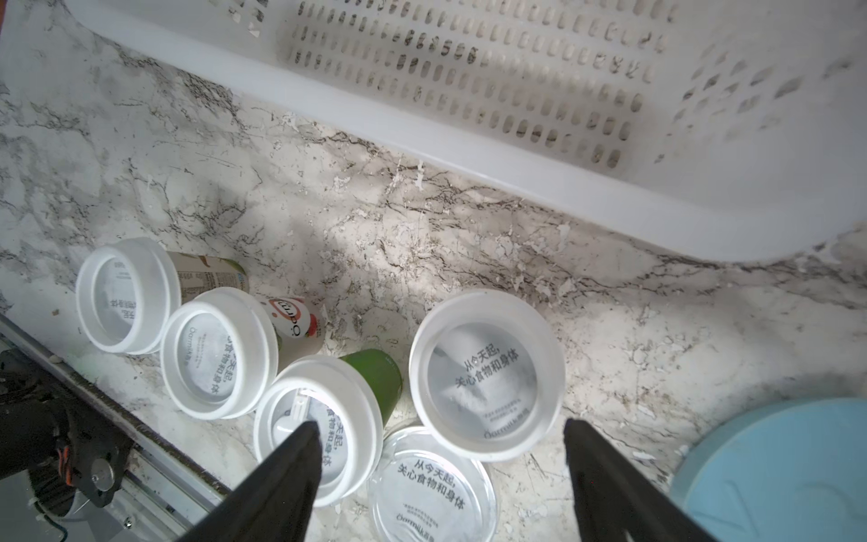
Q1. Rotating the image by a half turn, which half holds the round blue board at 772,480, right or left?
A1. left

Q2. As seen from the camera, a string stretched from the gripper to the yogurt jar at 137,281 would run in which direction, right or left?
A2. left

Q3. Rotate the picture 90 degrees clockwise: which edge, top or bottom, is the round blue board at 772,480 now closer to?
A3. bottom

